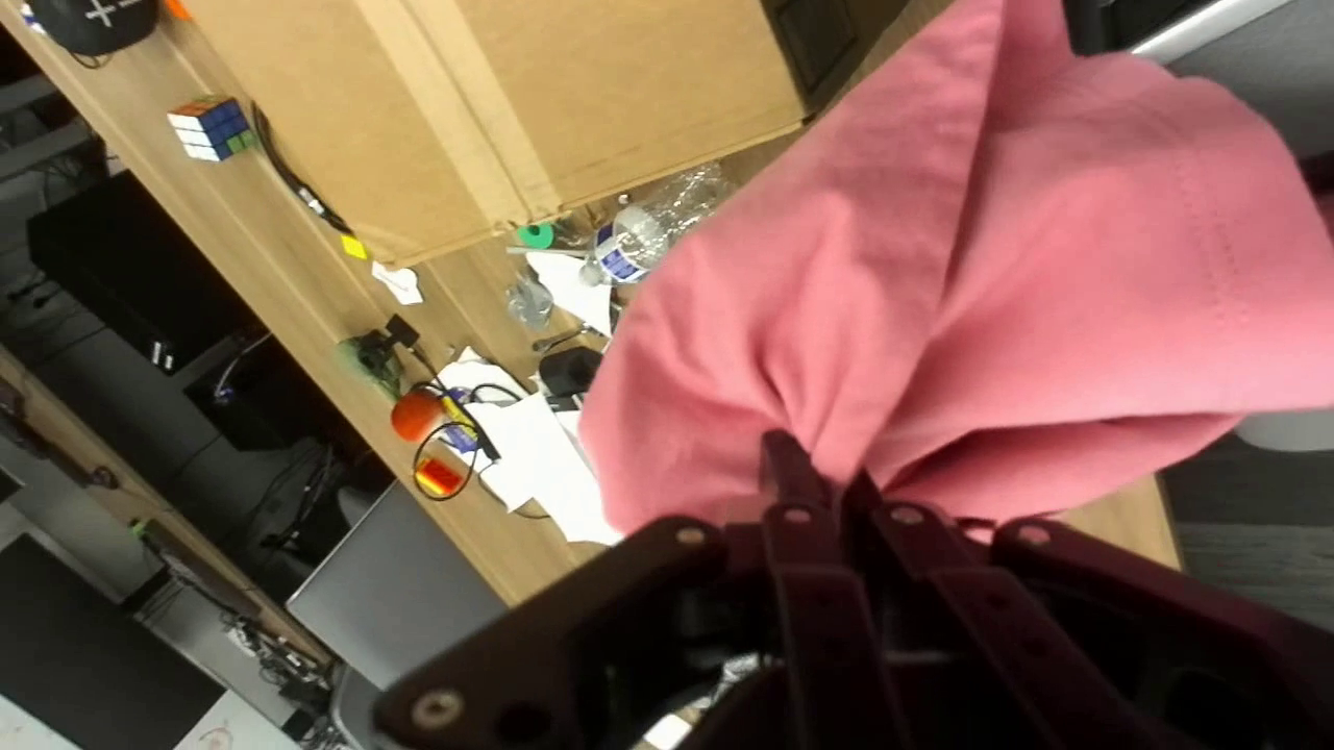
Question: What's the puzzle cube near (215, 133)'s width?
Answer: 80 millimeters.

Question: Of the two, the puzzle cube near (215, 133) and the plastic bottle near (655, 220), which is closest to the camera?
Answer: The plastic bottle.

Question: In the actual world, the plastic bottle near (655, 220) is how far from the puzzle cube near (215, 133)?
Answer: 605 millimeters.

